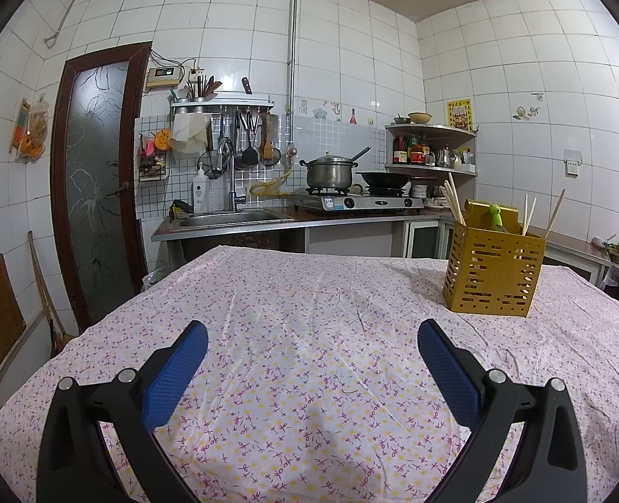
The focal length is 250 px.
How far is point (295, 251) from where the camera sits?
1.12 metres

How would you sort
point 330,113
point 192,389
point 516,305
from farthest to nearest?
point 330,113, point 516,305, point 192,389

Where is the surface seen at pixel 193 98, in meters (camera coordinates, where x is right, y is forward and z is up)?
(-0.633, 1.094, 0.831)

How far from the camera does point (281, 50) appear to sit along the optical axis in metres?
1.29

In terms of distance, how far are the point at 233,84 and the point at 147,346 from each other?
1.53 metres

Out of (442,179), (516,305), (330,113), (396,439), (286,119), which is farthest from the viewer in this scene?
(442,179)

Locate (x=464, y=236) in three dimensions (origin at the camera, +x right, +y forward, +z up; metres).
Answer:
(0.216, 0.307, 0.021)

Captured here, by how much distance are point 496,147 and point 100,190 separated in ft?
8.78

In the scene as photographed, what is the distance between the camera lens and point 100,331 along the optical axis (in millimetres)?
226

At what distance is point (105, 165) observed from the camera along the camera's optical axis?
3.429 ft

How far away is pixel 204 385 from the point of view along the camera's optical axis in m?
0.20

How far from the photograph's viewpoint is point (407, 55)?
67.21 inches

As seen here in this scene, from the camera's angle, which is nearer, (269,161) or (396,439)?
(396,439)

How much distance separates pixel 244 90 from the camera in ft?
4.20

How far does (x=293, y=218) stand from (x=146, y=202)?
88.8cm

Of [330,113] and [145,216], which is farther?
[330,113]

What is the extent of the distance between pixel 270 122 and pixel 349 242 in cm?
84.8

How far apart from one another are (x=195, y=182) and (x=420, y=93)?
2.08m

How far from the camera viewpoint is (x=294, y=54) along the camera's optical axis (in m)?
1.30

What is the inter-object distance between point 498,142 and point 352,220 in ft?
4.66

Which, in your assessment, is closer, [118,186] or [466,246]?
[466,246]

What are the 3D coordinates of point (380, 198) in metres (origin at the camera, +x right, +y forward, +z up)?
(0.370, 1.280, 0.279)

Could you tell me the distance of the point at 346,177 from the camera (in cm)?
127.9
